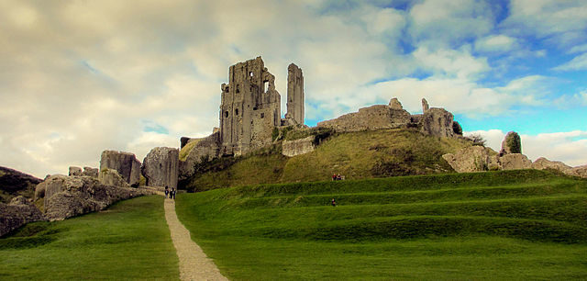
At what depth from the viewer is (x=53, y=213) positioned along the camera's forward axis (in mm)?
23172

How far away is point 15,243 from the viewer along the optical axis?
1652 centimetres

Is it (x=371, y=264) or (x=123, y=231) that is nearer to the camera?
(x=371, y=264)

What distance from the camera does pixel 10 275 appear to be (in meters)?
10.8

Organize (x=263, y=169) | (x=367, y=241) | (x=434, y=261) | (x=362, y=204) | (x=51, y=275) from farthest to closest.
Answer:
(x=263, y=169) → (x=362, y=204) → (x=367, y=241) → (x=434, y=261) → (x=51, y=275)

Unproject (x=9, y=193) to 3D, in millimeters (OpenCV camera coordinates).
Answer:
(-28905, 5370, 38062)

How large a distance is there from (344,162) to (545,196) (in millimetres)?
21494

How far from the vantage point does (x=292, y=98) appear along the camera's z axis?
64.7 metres

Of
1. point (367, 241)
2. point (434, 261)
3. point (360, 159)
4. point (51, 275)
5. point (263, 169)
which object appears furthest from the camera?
point (263, 169)

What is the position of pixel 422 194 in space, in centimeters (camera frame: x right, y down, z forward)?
(812, 338, 2355)

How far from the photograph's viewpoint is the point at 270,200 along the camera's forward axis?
87.6 feet

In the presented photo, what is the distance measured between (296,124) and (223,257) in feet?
143

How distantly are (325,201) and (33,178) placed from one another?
37285 mm

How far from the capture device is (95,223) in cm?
2148

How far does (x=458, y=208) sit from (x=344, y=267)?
10.4 meters

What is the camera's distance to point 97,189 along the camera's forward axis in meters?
28.7

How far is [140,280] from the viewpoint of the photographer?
10.1m

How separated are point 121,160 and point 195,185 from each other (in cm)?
1091

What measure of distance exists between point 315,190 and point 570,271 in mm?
18263

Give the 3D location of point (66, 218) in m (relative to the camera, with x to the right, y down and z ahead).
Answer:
(-14.22, 4.86, 23.42)

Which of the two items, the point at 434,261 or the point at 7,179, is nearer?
the point at 434,261

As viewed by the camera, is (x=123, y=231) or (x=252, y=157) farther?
(x=252, y=157)

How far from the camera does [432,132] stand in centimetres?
4319
